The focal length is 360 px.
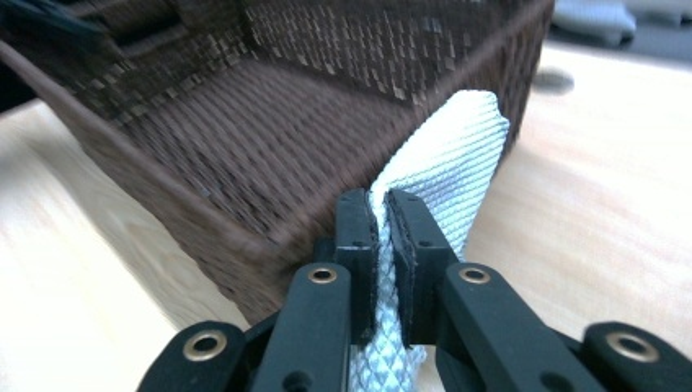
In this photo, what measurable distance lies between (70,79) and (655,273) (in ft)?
1.661

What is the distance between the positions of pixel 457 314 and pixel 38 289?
314 mm

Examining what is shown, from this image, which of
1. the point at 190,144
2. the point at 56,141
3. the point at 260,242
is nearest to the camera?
the point at 260,242

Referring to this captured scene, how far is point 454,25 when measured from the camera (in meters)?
0.278

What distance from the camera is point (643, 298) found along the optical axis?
20.4 centimetres

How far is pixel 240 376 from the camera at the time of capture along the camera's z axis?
0.056 metres

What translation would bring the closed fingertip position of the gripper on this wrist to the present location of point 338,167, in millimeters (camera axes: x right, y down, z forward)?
(-15, -31, 196)

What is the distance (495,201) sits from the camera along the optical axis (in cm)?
26.9

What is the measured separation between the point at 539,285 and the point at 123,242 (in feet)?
0.991

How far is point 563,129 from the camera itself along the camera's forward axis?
12.56 inches

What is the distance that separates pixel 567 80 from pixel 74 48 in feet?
1.643

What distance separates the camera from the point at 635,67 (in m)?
0.377

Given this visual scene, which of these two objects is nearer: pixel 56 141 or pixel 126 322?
pixel 126 322

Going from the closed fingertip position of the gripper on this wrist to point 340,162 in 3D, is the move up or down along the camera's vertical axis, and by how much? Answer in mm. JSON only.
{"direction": "up", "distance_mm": 36}

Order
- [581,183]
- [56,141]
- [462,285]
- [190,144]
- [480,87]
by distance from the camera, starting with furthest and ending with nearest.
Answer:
1. [56,141]
2. [190,144]
3. [581,183]
4. [480,87]
5. [462,285]

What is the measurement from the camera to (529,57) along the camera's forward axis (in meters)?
0.231

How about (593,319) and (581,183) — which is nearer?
(593,319)

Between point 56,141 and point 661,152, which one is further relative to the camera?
point 56,141

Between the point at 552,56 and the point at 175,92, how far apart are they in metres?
0.450

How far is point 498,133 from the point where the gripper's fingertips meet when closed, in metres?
0.091

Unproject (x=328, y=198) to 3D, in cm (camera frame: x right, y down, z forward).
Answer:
(-0.5, 0.1, 10.3)

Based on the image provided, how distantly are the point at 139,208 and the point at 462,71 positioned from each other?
11.00 inches

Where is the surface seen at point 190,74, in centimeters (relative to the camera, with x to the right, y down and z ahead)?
(-18.9, -14.8, 43.0)

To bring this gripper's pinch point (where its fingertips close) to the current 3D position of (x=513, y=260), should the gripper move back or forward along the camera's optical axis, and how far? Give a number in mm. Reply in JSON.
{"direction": "forward", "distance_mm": 119}

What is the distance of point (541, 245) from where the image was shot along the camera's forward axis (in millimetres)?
237

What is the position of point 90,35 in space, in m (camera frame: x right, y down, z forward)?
(-0.250, -0.157, 0.345)

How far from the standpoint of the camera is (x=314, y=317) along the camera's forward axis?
0.059 meters
